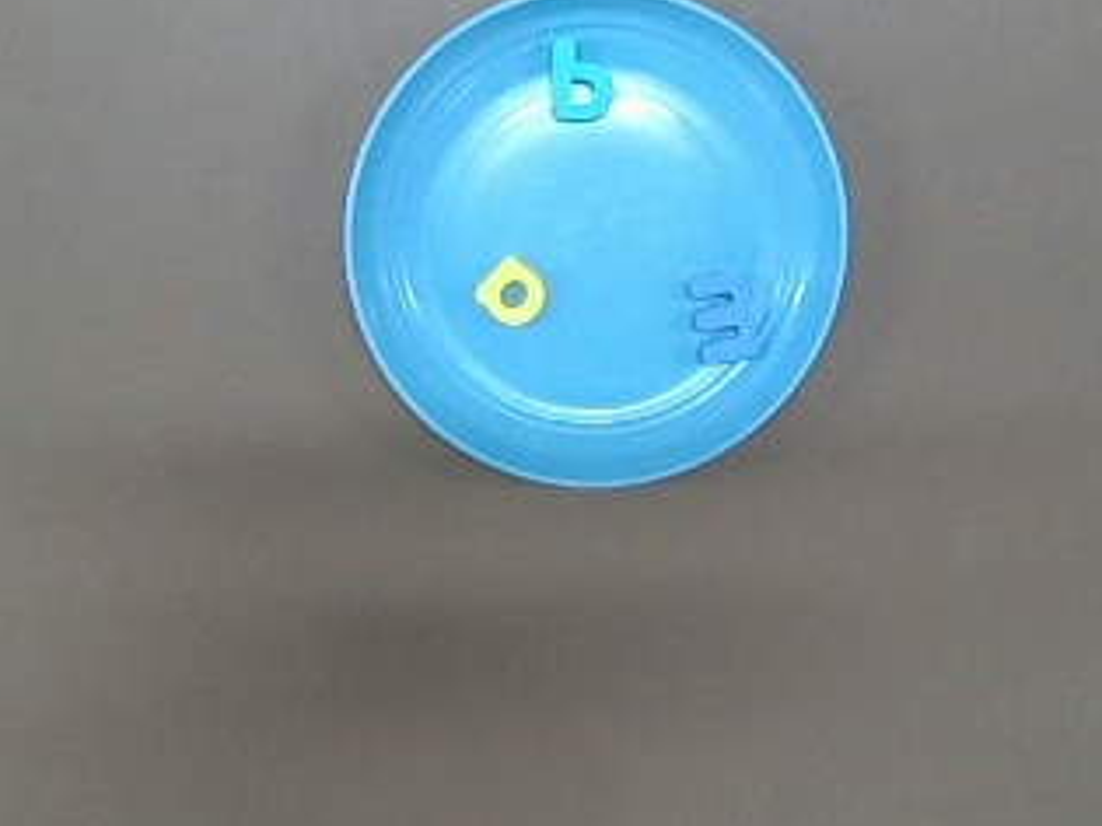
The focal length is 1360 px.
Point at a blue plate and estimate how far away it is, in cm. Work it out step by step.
Pixel: (596, 215)
Opposite edges: (348, 234), (844, 234)
Size in pixels = 844 − 348 = 496 px
Physical size ≈ 19.4 cm
Distance from the camera = focal length × physical size ÷ size in pixels = 1360 × 19.4 ÷ 496 = 53.2 cm
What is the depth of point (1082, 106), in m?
0.55
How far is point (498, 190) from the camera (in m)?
0.54
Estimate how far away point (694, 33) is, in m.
0.52
